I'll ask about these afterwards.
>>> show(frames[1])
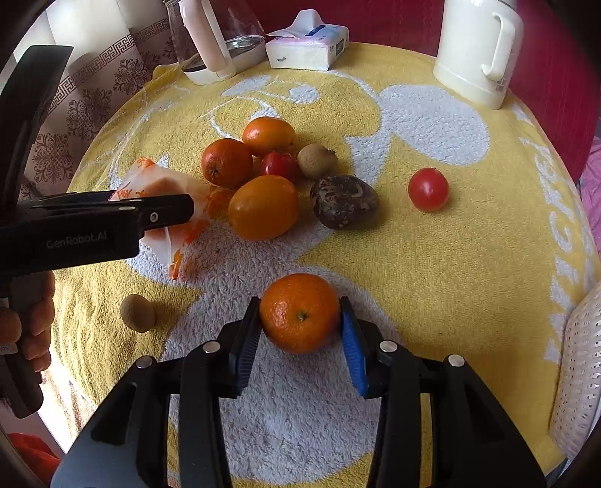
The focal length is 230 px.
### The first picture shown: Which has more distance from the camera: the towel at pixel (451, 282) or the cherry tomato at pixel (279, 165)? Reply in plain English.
Of the cherry tomato at pixel (279, 165) and the towel at pixel (451, 282), the camera is farther from the cherry tomato.

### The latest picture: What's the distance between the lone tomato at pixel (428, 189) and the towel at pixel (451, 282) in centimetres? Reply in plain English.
Measured in 3D, the distance from the lone tomato at pixel (428, 189) to the towel at pixel (451, 282) is 6.2 centimeters.

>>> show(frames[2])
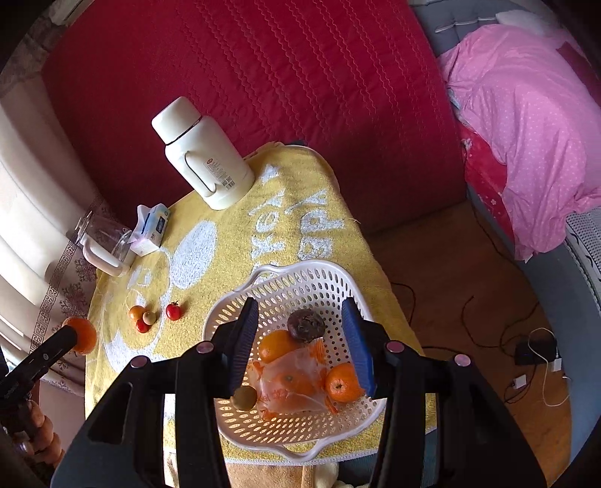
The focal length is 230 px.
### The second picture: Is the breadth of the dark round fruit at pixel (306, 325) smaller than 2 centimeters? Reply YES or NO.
NO

